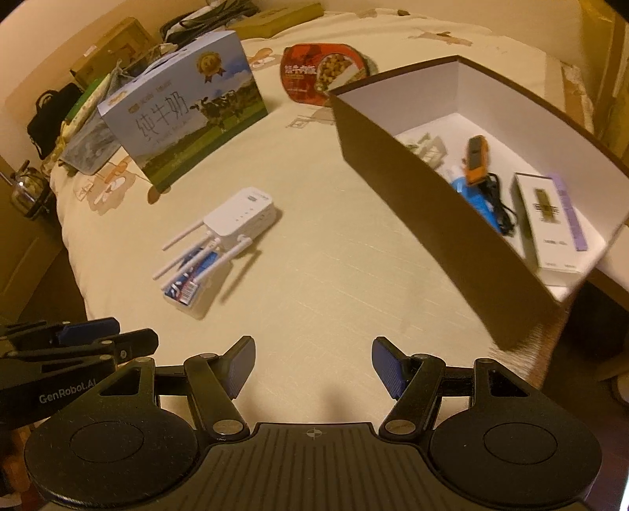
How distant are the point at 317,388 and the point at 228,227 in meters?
0.21

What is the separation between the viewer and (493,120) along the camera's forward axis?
1.181 feet

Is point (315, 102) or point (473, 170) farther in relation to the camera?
point (315, 102)

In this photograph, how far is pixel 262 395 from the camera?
0.28 metres

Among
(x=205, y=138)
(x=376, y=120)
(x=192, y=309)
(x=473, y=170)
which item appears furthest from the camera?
(x=205, y=138)

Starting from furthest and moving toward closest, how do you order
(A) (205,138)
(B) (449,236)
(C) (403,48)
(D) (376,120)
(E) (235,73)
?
(C) (403,48), (A) (205,138), (E) (235,73), (D) (376,120), (B) (449,236)

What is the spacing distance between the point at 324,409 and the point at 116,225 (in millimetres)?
526

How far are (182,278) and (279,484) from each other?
1.119 feet

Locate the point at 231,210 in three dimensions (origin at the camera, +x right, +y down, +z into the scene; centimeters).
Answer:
(-10.5, -8.0, 36.6)

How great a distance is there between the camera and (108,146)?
28.80 inches

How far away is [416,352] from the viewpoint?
27.2 centimetres

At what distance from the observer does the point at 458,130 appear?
40.6 centimetres

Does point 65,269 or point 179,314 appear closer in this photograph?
point 179,314

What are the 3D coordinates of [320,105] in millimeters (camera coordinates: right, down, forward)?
(17, -332, 520)

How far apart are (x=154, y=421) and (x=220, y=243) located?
12.51 inches

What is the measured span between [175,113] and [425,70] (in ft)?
1.37

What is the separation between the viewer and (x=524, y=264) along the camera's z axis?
0.16m

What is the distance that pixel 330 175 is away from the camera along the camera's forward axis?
41.5cm

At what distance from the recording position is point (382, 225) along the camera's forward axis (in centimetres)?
35.2

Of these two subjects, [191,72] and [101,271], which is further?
[101,271]

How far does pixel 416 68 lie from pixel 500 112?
146mm

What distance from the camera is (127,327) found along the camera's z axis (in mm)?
368

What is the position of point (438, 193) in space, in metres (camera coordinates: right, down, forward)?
(0.109, -0.068, 0.231)
